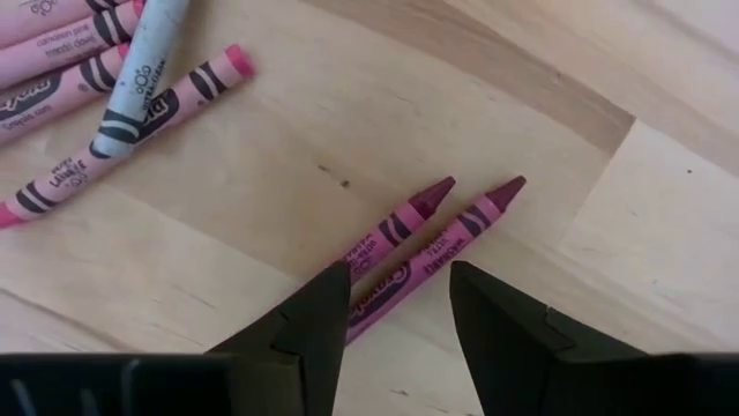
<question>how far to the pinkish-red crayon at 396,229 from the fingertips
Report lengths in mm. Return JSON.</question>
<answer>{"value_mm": 14}</answer>
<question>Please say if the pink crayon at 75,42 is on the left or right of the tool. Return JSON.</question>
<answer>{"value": "left"}</answer>
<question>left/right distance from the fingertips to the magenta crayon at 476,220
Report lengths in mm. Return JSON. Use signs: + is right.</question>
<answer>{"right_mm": 21}</answer>
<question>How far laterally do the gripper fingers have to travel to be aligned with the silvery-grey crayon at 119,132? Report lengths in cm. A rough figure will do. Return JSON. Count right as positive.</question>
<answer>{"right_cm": -7}</answer>
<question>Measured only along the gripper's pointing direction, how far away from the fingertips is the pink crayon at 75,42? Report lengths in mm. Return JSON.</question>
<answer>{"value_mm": 8}</answer>
